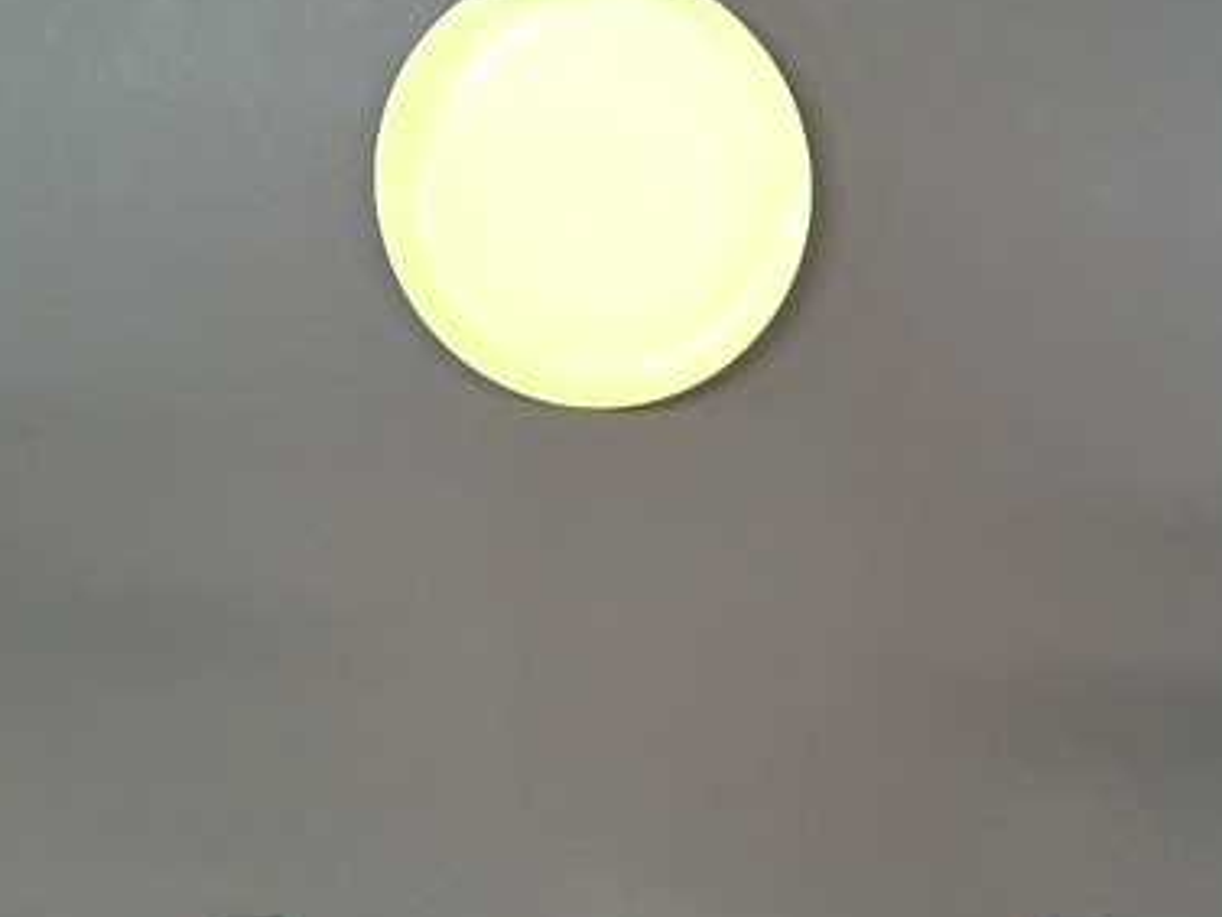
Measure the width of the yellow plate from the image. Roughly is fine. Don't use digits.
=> Nineteen centimetres
